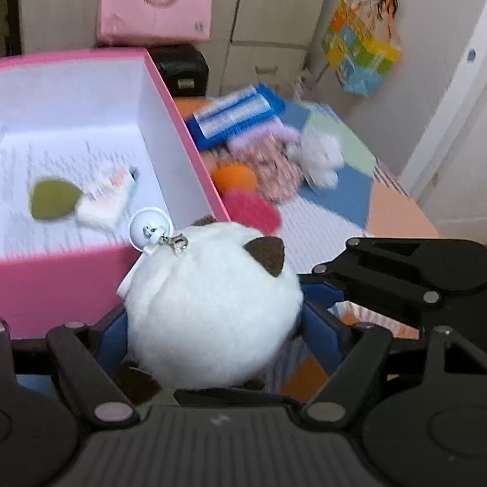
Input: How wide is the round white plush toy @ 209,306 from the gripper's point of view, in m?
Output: Probably around 0.070 m.
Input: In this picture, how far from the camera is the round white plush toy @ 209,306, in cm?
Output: About 12.7 cm.
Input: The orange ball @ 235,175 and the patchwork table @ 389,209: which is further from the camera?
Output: That would be the patchwork table.
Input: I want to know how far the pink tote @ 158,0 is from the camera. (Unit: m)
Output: Looks like 0.871 m.
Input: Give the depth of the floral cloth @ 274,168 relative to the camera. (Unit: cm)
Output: The camera is 41.3 cm from the floral cloth @ 274,168.
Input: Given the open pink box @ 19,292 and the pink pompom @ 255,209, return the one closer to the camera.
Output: Looks like the open pink box.
